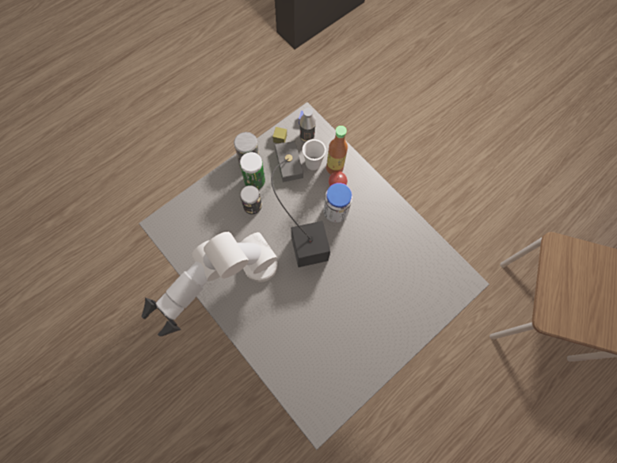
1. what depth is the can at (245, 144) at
1.42 metres, roughly.
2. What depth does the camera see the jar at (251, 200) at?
I'd say 1.37 metres.
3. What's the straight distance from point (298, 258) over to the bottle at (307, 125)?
About 0.44 metres apart.
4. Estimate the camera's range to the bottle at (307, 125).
It's about 1.45 metres away.
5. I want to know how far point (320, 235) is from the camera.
The depth is 1.33 metres.
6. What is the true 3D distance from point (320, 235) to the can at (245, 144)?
They're about 0.38 metres apart.
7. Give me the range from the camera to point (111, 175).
Estimated at 2.48 metres.
